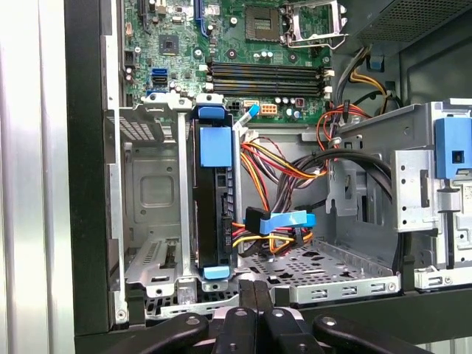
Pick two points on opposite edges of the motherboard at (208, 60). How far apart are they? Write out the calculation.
Physical span ≈ 24.6 cm
Endpoints: (124, 59), (329, 62)
Span in pixels = √((329 - 124)² + (62 - 59)²) = 205 px
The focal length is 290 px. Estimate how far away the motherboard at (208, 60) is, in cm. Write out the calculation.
Depth = focal length × physical span / span in pixels = 290 × 24.6 / 205 = 34.8 cm
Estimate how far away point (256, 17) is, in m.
0.349
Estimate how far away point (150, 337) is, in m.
0.095
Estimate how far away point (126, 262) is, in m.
0.309
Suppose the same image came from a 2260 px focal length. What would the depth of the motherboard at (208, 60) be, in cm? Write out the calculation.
Depth = focal length × physical span / span in pixels = 2260 × 24.6 / 205 = 271.2 cm
